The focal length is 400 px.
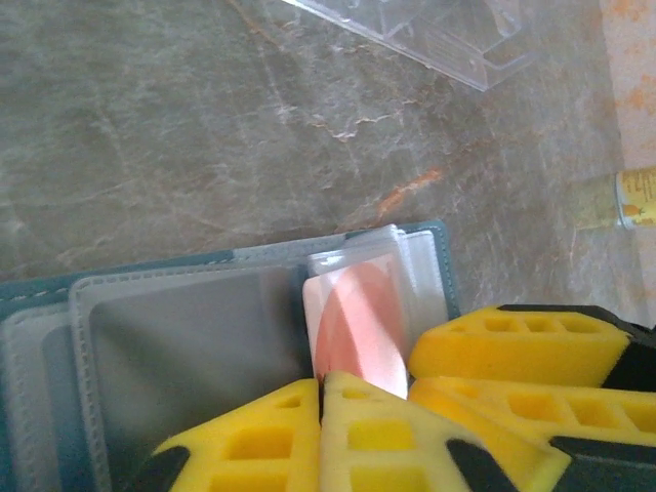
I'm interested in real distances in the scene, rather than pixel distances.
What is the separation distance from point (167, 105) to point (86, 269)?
42mm

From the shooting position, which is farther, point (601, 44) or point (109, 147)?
point (601, 44)

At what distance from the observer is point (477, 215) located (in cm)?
20.3

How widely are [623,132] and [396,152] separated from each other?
618 millimetres

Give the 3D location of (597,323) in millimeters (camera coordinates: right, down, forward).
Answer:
(88, 25, 128)

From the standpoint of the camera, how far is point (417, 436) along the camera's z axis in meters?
0.065

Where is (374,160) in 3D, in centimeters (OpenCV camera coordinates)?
(1.9, -3.2, 14.8)

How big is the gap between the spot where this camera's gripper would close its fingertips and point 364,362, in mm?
28

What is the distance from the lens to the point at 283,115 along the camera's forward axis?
0.389 feet

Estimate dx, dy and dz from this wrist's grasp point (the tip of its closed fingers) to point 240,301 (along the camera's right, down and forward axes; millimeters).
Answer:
(-22, -21, 7)

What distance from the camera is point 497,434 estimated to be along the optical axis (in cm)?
8.9

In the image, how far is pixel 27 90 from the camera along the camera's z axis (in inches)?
2.93

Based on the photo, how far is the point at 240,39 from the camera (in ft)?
0.363

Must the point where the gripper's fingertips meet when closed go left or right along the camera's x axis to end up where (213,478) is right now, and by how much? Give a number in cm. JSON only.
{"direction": "left", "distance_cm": 1.7}

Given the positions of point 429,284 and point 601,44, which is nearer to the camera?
point 429,284

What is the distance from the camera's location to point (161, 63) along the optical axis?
0.094 m

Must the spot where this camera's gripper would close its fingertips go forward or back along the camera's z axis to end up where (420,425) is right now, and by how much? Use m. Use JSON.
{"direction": "back", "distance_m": 0.026}

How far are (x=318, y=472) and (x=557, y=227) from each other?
0.300 meters

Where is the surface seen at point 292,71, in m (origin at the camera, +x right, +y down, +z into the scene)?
(-0.009, -0.054, 0.124)

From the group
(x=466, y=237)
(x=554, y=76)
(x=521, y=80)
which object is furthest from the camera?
(x=554, y=76)

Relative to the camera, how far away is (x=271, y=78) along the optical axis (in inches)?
4.61

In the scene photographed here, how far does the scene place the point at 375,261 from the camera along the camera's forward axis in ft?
0.433

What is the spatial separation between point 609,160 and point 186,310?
1.807 feet

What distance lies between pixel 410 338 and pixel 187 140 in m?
0.096

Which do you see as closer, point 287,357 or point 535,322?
point 287,357

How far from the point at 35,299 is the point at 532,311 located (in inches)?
5.66

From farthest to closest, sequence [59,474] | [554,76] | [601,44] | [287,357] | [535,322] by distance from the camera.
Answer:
1. [601,44]
2. [554,76]
3. [535,322]
4. [287,357]
5. [59,474]
